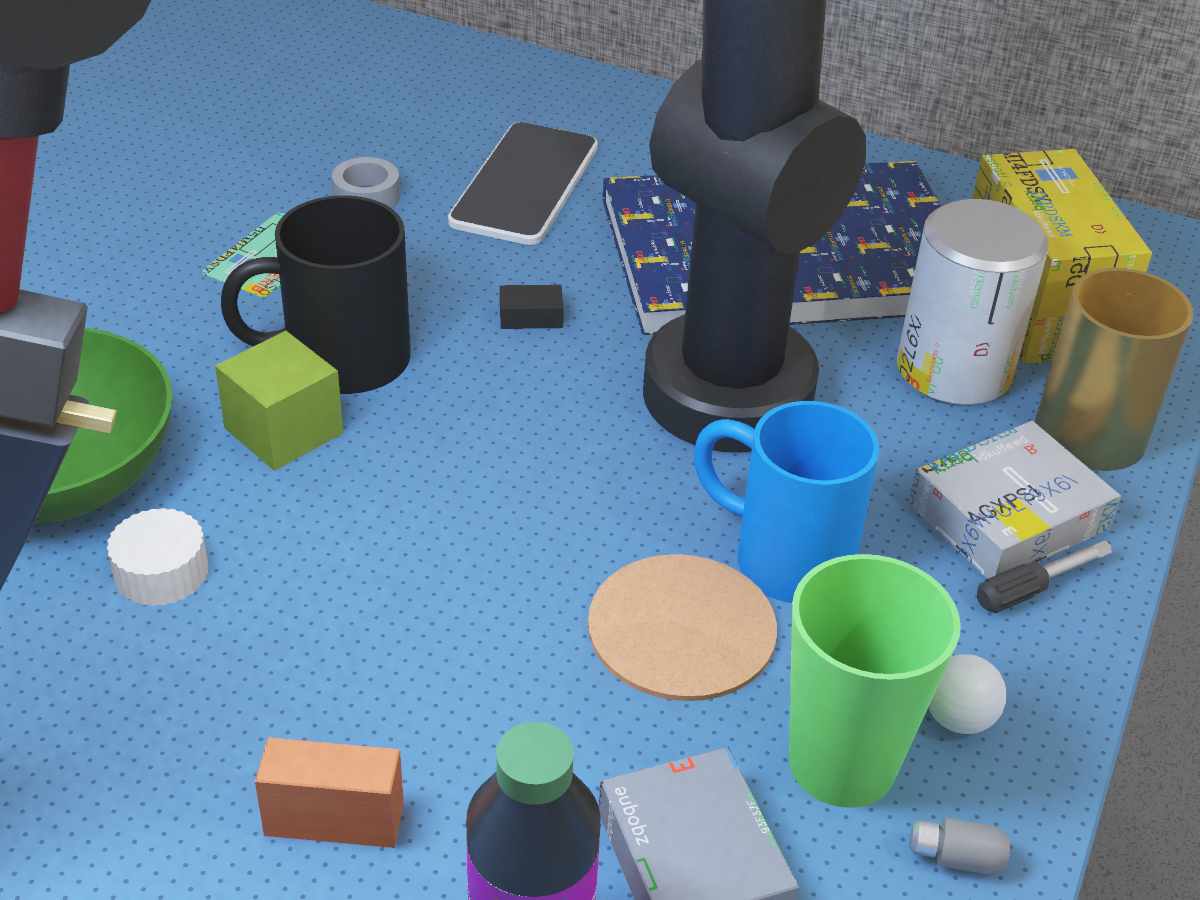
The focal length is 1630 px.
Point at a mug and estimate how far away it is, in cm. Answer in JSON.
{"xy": [788, 503], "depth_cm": 84.4}
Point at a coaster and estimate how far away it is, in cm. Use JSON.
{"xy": [682, 627], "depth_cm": 86.9}
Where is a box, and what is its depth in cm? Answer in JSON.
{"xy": [1013, 499], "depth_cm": 91.8}
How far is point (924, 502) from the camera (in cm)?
93.8
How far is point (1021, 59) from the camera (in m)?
1.26
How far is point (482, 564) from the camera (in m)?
0.90
